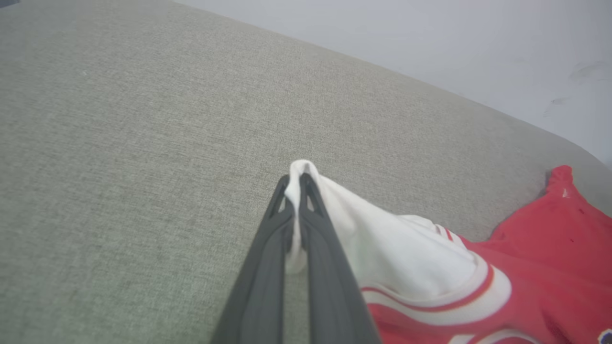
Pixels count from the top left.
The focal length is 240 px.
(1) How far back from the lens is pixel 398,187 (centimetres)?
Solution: Somewhere near 20.6 cm.
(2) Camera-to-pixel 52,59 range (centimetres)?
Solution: Approximately 19.8 cm.
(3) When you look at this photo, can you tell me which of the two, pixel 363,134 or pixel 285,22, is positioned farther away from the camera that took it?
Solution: Pixel 285,22 lies farther out.
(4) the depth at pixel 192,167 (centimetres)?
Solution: 16.4 cm or so.
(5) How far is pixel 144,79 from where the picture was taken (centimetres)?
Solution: It's about 20.8 cm away.
